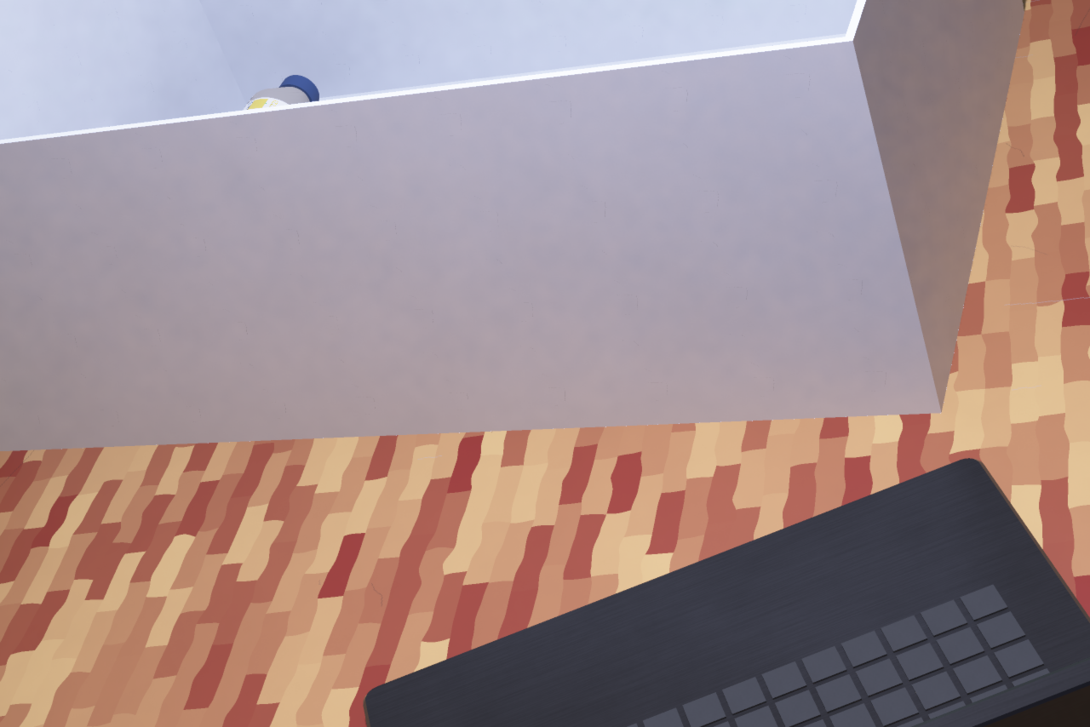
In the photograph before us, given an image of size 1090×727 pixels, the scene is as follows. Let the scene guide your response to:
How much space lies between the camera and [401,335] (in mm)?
1064

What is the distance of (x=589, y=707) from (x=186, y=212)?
0.361m

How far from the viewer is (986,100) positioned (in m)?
1.142

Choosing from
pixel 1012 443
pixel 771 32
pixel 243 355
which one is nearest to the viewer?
pixel 1012 443

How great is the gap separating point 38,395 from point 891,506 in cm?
54.1

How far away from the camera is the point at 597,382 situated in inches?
41.14

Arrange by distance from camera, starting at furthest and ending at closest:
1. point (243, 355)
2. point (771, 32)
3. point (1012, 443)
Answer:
point (771, 32) > point (243, 355) > point (1012, 443)

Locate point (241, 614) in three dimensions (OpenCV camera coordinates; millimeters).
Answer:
(-161, 133, 1033)

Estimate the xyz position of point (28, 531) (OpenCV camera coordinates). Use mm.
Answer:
(-306, 100, 1153)

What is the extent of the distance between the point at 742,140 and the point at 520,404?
0.228 m

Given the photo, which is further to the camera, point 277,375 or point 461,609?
point 277,375

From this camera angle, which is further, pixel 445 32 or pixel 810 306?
pixel 445 32

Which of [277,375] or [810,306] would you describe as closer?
[810,306]

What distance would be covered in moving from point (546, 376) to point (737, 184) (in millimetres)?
177

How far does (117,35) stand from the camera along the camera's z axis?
1363 mm

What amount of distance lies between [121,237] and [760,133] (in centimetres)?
37.7

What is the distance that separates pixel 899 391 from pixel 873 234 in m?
0.099

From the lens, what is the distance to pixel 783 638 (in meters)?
0.883

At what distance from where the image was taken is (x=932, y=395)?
98.4 centimetres

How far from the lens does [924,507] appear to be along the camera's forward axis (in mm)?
922

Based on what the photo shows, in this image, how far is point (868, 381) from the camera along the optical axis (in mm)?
990

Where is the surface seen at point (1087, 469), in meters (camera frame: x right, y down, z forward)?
(0.258, 0.051, 0.926)

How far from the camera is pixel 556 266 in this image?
1.000 m
